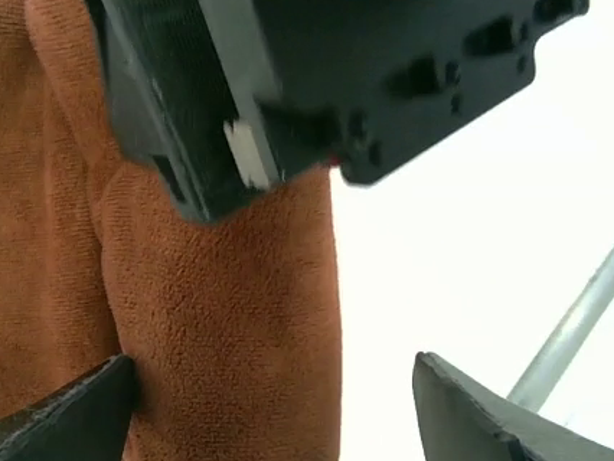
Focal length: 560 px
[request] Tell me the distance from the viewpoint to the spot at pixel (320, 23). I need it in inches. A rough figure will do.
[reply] Looks like 3 inches.
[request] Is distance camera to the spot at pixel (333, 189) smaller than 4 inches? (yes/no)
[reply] no
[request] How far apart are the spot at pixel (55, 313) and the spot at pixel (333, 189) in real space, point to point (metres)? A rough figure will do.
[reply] Best guess: 0.11 metres.
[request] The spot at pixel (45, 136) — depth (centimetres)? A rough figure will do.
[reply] Roughly 16 centimetres.
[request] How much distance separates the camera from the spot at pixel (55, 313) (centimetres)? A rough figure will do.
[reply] Estimated at 15 centimetres.
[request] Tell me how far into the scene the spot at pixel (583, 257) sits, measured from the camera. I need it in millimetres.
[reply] Roughly 250 millimetres from the viewpoint.
